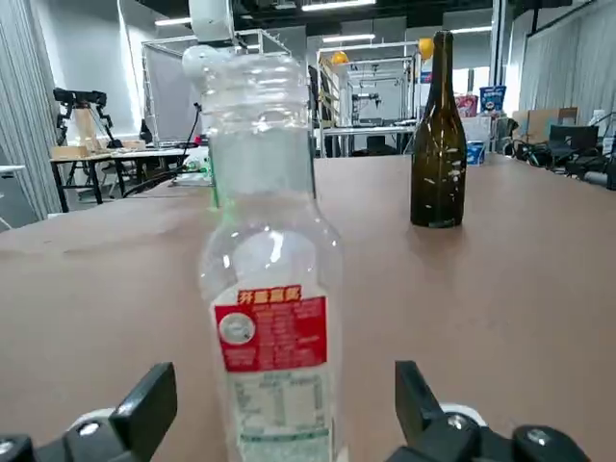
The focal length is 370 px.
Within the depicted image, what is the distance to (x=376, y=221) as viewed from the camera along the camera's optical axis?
25.87 inches

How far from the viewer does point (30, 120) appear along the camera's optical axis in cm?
293.8

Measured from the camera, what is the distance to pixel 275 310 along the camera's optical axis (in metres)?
0.137

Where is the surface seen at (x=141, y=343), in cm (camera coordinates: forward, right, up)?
(31.9, -14.4, -9.5)

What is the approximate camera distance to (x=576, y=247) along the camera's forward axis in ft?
1.603

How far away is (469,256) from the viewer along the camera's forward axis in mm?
478

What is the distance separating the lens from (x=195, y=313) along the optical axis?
366 millimetres

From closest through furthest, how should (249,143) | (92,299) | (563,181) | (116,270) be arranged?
(249,143) → (92,299) → (116,270) → (563,181)

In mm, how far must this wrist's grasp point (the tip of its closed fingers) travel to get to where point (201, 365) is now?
157

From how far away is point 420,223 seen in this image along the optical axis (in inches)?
24.33

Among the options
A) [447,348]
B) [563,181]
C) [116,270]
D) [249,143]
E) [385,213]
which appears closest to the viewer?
[249,143]

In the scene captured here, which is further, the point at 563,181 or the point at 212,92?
the point at 563,181

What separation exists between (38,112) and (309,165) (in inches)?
145.82

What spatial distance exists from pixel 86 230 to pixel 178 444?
607 mm

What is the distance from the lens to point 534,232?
22.04 inches

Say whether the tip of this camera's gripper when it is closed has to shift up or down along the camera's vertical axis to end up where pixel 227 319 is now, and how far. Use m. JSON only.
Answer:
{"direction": "up", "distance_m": 0.023}

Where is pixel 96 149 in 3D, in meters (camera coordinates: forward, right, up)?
(3.212, -1.845, 0.722)

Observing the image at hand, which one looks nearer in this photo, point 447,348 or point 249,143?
point 249,143

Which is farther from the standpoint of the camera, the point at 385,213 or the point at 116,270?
the point at 385,213

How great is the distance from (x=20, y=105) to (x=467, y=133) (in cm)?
326.4

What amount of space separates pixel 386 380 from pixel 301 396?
13.0 centimetres

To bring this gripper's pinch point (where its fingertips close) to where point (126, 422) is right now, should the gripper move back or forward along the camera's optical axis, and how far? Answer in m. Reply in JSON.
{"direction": "back", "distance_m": 0.051}

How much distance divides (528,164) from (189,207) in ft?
3.733

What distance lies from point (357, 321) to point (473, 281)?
0.154 m

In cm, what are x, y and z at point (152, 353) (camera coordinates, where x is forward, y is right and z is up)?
(30.3, -12.8, -9.9)

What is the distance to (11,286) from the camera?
450 millimetres

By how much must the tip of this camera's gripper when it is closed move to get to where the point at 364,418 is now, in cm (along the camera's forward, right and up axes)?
(7.2, 4.2, -5.9)
